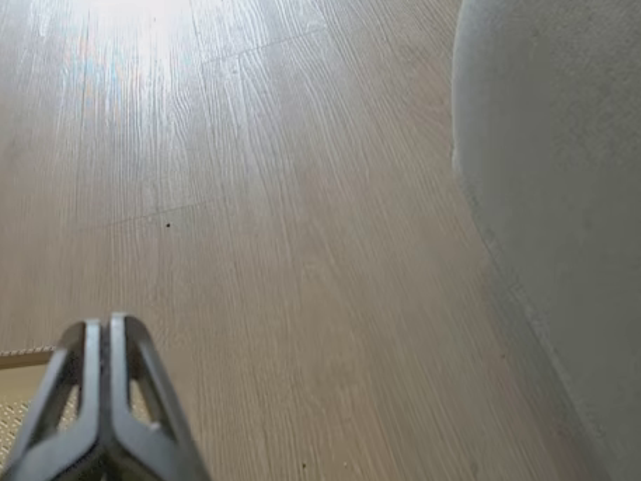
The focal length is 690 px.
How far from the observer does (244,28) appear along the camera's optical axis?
39.80 inches

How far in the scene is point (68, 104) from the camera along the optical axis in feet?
3.12

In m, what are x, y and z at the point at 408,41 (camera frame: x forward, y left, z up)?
(0.920, -0.103, 0.247)

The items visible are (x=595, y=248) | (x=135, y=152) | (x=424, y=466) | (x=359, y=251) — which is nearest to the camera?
(x=595, y=248)

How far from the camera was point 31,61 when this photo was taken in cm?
105.8

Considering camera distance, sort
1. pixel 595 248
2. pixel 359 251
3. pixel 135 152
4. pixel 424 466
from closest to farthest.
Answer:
pixel 595 248 < pixel 424 466 < pixel 359 251 < pixel 135 152

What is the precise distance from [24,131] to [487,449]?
0.71 metres

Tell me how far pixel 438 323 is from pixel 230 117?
0.38 meters

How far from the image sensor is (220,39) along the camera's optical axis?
3.280ft

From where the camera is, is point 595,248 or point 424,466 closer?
point 595,248

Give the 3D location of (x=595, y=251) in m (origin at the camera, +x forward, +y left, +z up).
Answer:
(0.409, -0.134, -0.005)

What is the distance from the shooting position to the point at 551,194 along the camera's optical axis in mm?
442

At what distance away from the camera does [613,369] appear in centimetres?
41.2

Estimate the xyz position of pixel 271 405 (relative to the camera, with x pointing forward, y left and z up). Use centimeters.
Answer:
(59.3, 4.1, -13.7)

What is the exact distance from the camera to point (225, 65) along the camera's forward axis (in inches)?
37.59

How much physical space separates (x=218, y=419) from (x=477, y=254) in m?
0.27

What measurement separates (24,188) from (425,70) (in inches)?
20.02

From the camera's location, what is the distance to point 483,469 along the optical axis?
54.8 centimetres

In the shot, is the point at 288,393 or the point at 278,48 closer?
the point at 288,393

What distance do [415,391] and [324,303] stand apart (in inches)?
4.48

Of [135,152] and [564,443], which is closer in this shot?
[564,443]

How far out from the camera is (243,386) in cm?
60.8

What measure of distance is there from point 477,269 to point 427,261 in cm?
4.1
